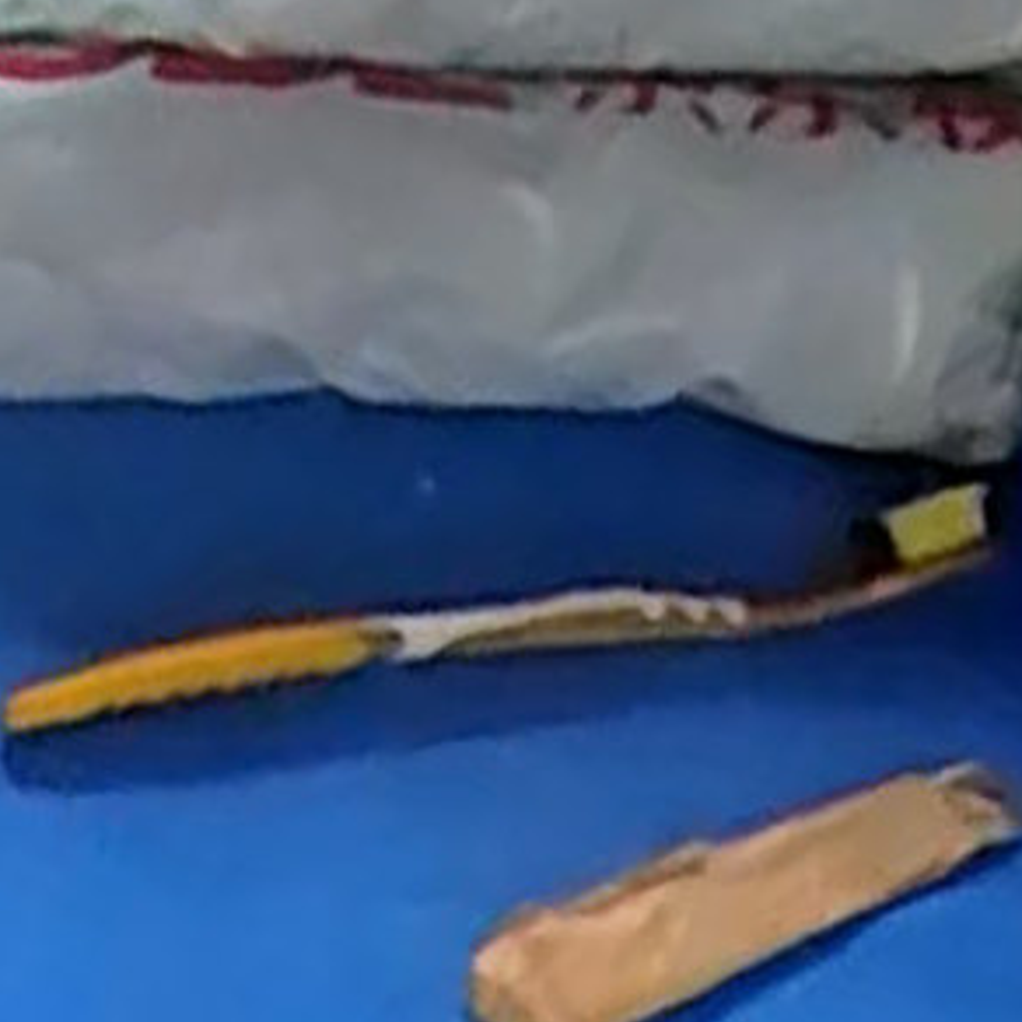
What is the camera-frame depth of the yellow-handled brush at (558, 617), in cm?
47.7
